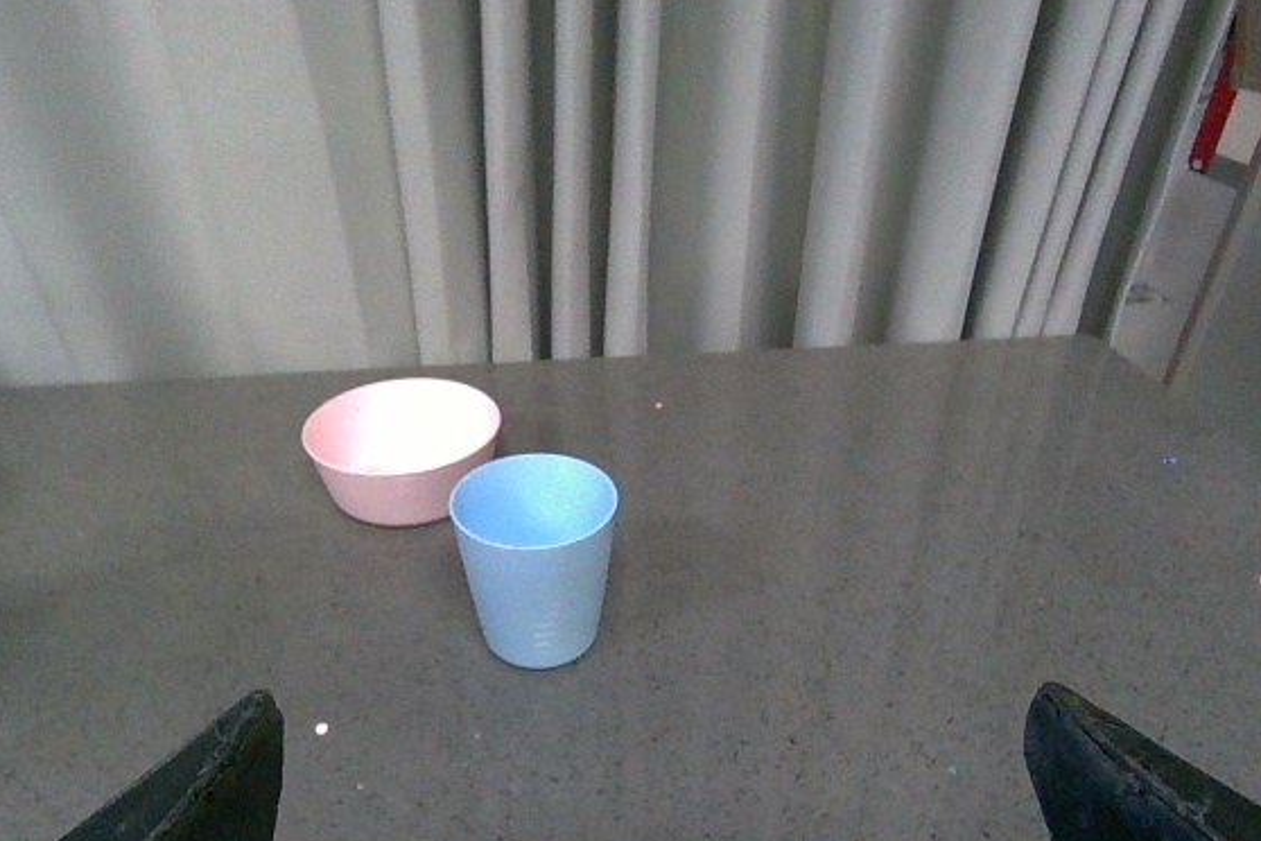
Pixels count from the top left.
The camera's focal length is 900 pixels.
Quick check: width of the blue cup seen at 534,516, in cm?
6.5 centimeters
What's the distance from my viewpoint to the pink bowl, in cm?
59.4 centimeters
I'm curious how long the blue cup seen at 534,516 is. Measure in cm.
10.3 centimeters
